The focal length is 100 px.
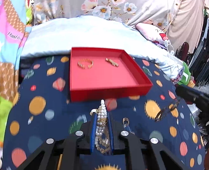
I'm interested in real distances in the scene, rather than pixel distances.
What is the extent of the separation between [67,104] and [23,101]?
0.140m

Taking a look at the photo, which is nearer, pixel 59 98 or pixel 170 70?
pixel 59 98

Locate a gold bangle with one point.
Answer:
(85,64)

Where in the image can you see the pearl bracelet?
(102, 121)

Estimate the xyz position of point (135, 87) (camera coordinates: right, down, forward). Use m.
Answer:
(0.086, 0.005, 0.256)

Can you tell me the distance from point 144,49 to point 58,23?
2.579ft

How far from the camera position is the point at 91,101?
0.830ft

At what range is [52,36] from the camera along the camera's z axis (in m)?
0.451

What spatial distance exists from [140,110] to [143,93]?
0.063 metres

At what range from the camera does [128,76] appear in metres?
0.366

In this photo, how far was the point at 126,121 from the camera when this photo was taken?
230mm

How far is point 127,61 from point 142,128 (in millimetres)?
287

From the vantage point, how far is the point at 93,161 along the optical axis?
14.7cm

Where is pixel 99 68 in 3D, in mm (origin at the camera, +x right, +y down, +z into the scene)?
(-20, -62, 364)

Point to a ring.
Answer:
(125, 121)

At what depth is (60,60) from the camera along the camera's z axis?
1.198 ft

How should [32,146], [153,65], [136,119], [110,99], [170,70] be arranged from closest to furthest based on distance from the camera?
[32,146] → [136,119] → [110,99] → [153,65] → [170,70]

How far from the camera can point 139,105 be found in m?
0.276

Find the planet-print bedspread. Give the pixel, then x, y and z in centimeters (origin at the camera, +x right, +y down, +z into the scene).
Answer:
[38, 129], at (-14.9, 9.8, 16.6)

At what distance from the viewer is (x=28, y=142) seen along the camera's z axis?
13.3 centimetres

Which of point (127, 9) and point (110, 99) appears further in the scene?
point (127, 9)
